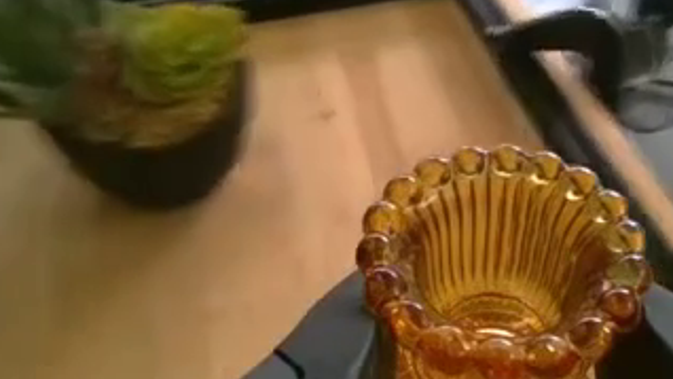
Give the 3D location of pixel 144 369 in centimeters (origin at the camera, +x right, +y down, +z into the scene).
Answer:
(-7.9, 7.6, 30.5)

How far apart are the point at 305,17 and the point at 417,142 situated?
0.16m

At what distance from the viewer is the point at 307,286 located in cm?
32.3

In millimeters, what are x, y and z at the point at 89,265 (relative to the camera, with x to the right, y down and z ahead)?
(-116, 36, 350)

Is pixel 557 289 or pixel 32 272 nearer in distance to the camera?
pixel 557 289

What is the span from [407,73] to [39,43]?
20.9cm

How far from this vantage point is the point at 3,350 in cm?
32.1

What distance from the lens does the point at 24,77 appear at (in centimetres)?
31.9

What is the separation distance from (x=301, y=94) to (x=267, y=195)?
87 millimetres

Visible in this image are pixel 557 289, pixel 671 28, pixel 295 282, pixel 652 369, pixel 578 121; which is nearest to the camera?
pixel 652 369

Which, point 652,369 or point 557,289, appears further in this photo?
point 557,289

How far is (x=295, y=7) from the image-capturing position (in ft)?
1.61

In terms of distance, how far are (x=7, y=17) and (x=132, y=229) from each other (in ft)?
0.37

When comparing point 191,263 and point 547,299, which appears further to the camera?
point 191,263

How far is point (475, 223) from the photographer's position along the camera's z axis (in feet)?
0.35

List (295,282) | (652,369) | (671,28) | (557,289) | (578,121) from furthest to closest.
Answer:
(671,28) > (578,121) > (295,282) > (557,289) > (652,369)

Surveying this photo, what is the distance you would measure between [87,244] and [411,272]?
0.955ft

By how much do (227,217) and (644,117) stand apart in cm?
147.9

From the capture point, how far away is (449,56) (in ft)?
1.44

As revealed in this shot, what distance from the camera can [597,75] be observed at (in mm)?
394

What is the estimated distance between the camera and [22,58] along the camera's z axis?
0.32 m

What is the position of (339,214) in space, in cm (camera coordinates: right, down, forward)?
(0.3, 1.3, 35.3)

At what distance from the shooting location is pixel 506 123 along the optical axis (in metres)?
0.39
